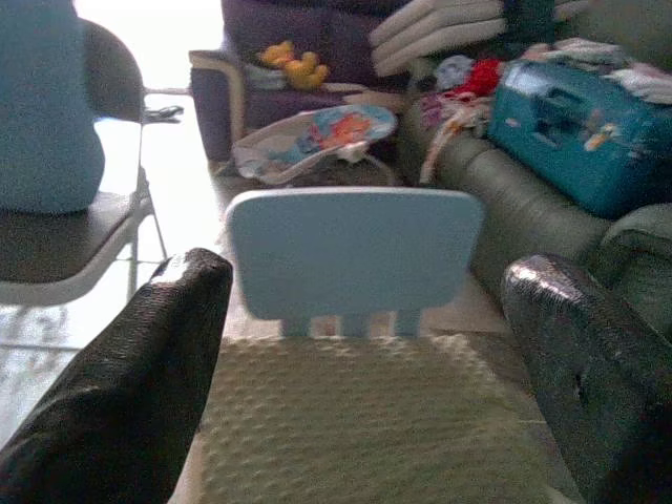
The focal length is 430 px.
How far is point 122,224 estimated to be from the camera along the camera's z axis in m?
0.822

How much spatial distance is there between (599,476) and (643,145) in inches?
41.93

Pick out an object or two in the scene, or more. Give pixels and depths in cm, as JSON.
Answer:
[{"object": "pillow", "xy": [366, 420], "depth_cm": 52.9}]

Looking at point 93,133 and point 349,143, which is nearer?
point 93,133

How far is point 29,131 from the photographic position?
727 mm

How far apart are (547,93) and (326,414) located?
104.7 centimetres

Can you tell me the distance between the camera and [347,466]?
0.481 metres

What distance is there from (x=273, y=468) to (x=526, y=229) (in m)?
0.899

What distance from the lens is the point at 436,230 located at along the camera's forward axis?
59.8 cm

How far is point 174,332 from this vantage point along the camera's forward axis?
0.070 metres

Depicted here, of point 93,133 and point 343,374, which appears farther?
point 93,133

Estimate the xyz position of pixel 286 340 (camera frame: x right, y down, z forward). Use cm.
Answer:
(-8.0, 12.2, 60.8)

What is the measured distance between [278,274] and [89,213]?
50.2cm

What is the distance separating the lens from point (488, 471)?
1.664 feet

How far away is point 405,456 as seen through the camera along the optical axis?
50.2 cm

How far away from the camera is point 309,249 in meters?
0.554

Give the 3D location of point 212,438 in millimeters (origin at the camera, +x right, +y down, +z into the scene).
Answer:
(-148, 208, 484)

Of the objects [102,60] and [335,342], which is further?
[102,60]
